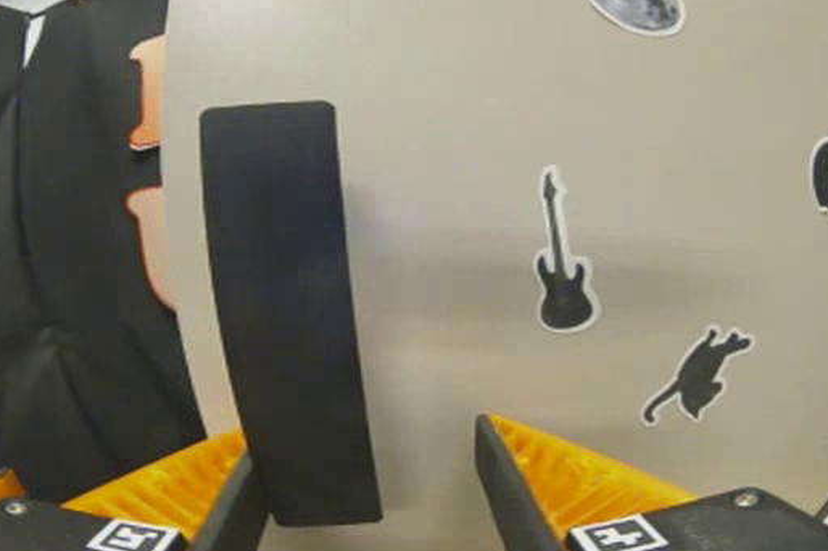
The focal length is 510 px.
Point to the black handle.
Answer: [287, 311]
